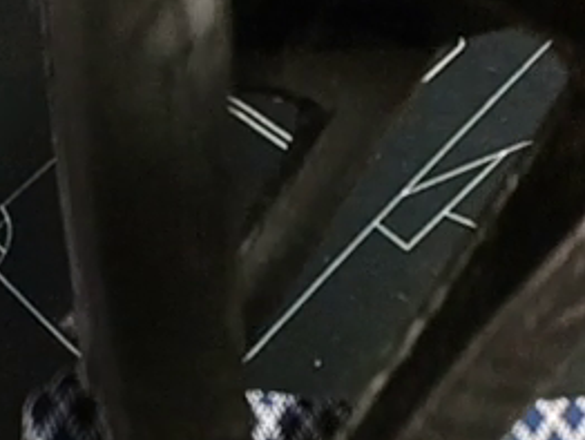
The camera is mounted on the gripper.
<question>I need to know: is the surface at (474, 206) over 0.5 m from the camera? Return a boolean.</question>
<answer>False</answer>
